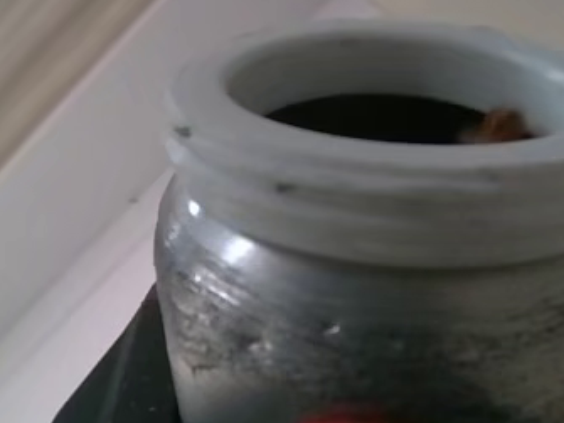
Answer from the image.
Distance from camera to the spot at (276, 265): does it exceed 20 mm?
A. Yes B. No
A
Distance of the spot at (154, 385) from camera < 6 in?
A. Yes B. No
A
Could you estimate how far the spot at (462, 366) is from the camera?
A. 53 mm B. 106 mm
A
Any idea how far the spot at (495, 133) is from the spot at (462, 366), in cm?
2.3 cm
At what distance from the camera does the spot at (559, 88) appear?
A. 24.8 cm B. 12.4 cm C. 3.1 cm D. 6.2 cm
D
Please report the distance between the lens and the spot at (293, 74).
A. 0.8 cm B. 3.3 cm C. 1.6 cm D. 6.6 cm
D
